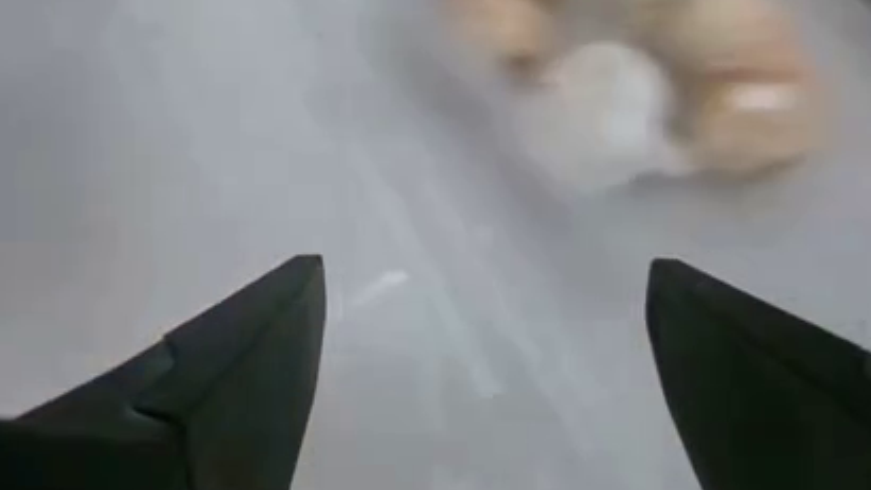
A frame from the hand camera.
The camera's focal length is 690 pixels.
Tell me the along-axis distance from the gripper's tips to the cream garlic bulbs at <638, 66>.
14.2 cm
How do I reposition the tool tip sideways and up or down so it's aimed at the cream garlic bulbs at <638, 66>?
6.0 cm right and 0.3 cm up
